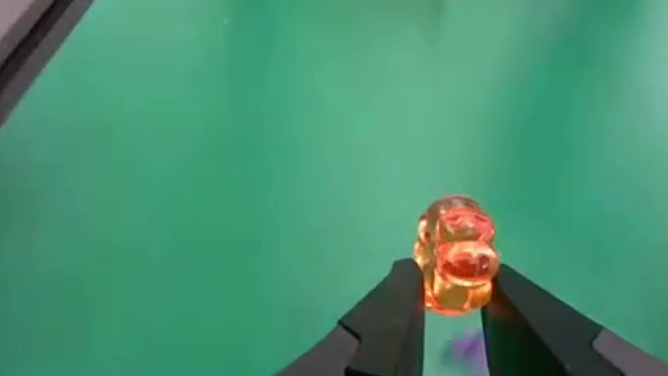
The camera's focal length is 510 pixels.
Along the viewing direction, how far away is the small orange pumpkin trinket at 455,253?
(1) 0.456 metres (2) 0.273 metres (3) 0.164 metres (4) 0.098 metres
(4)
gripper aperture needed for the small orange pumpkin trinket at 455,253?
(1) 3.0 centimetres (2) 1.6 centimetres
(2)
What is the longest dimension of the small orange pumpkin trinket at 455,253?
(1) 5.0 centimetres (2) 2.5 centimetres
(2)
